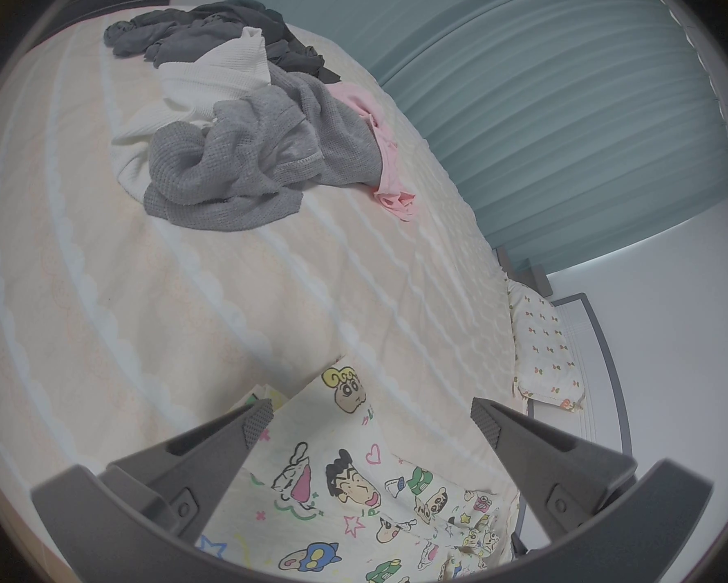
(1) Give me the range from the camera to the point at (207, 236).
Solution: Around 15.0 centimeters.
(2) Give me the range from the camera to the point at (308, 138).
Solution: Around 19.0 centimeters.
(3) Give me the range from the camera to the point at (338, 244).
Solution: Around 24.6 centimeters.
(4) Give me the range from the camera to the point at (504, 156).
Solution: Around 95.7 centimeters.
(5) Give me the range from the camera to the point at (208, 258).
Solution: Around 14.6 centimeters.
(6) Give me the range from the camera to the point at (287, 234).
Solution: Around 20.3 centimeters.
